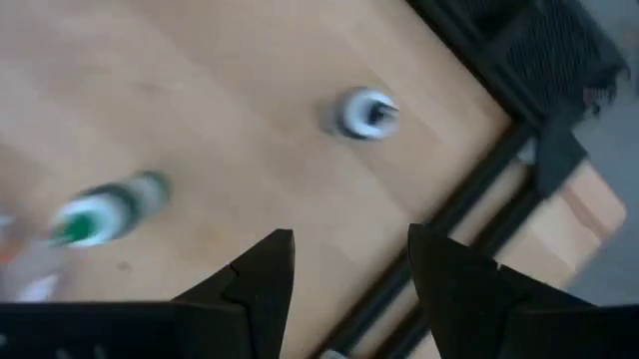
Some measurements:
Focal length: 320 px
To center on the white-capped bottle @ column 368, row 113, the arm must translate right.
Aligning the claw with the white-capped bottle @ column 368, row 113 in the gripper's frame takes 1.7 centimetres right and 2.6 centimetres up.
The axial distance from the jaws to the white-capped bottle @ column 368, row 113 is 9.9 centimetres.
